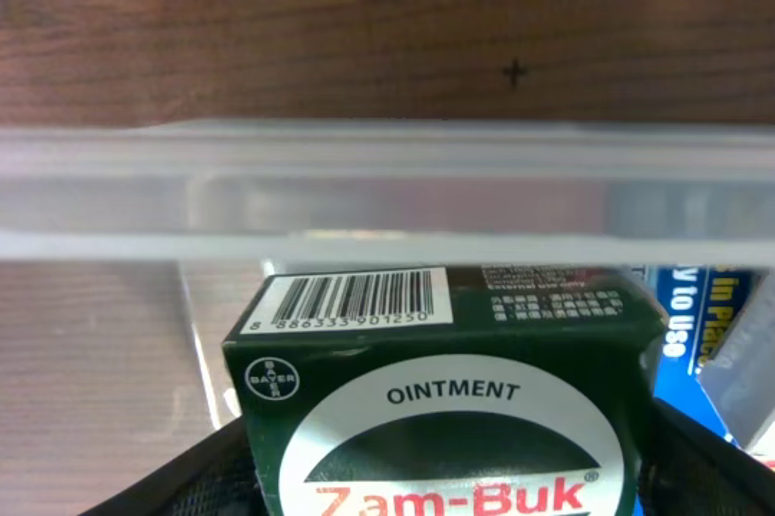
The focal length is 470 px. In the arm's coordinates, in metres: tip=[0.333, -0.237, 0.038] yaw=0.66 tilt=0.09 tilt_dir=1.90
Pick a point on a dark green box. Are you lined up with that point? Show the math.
Dark green box: at (442, 384)
Where the gripper would land: (447, 423)
Error right in the image: about -0.001 m
Error up in the image: about 0.023 m
Image right, in the arm's axes = (cos(yaw), sin(yaw)) = (cos(0.66), sin(0.66)) = (0.790, 0.613)
Image up, in the arm's axes = (-sin(yaw), cos(yaw)) = (-0.613, 0.790)
Move = error right * image right + error up * image up = -0.001 * (0.790, 0.613) + 0.023 * (-0.613, 0.790) = (-0.015, 0.018) m
Target = tip + move = (0.333, -0.237) + (-0.015, 0.018) = (0.318, -0.219) m
Distance to move = sqrt((-0.015)^2 + 0.018^2) = 0.023 m
Lined up (within 0.02 m)? 0.023 >= 0.02, so no
